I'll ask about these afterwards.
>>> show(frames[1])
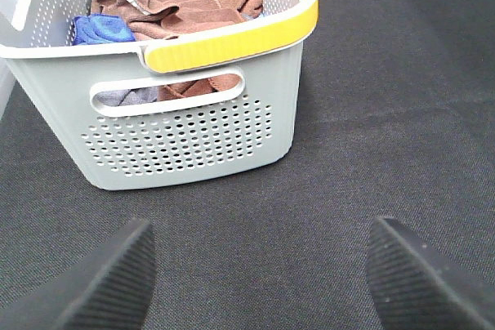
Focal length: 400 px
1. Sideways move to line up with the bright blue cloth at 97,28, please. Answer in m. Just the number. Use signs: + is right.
-0.187
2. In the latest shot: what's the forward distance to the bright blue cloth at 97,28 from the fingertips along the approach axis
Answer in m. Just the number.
0.400
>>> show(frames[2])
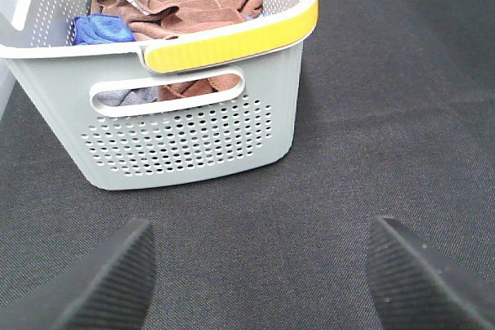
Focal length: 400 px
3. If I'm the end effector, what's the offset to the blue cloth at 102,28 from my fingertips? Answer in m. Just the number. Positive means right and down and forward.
[-0.182, -0.027, 0.402]
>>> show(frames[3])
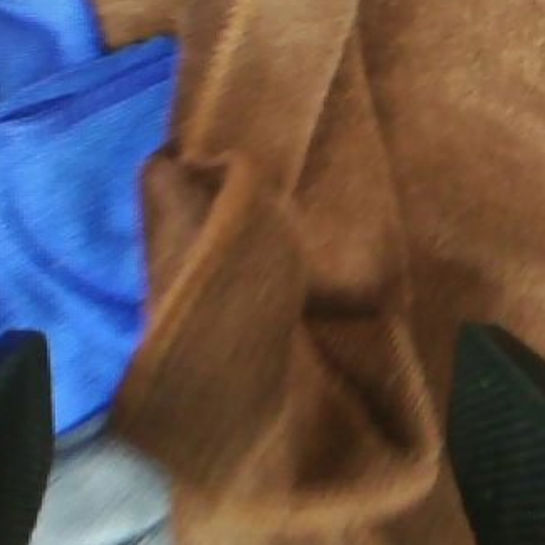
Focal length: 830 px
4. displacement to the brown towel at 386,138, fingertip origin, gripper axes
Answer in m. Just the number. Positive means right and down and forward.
[0.038, -0.002, 0.106]
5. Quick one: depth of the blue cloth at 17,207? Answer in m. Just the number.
0.199
